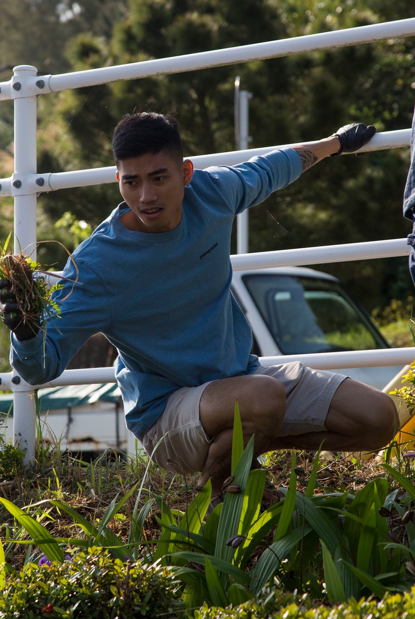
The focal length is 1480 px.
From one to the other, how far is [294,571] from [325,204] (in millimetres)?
20076

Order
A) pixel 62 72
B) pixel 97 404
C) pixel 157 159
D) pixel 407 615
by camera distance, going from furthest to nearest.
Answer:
pixel 62 72 → pixel 97 404 → pixel 157 159 → pixel 407 615

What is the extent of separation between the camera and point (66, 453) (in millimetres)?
5892

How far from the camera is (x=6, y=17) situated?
57756 mm

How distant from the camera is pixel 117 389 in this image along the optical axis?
30.6 ft

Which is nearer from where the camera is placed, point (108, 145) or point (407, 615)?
point (407, 615)

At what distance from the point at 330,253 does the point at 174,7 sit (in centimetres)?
1984

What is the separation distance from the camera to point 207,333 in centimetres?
485

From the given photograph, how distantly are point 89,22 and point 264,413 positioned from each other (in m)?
52.6

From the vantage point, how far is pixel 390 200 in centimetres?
2391

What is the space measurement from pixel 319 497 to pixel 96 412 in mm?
6567

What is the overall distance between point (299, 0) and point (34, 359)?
28.4 metres

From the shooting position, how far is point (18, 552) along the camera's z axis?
4530 mm

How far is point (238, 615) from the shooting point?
2.72m

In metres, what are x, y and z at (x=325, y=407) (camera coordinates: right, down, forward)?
(0.38, 0.32, 4.80)

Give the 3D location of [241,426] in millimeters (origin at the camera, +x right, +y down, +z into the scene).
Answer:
(92, 316, 3997)

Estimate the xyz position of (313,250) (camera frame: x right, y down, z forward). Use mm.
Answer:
(409, -227, 5690)

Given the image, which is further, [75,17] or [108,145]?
[75,17]

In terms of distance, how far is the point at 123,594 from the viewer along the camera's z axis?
10.2ft

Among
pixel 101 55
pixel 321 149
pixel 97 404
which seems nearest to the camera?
pixel 321 149

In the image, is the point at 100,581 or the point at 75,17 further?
the point at 75,17

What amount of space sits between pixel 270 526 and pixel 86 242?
1.43 meters

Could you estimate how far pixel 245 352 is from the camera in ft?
16.7
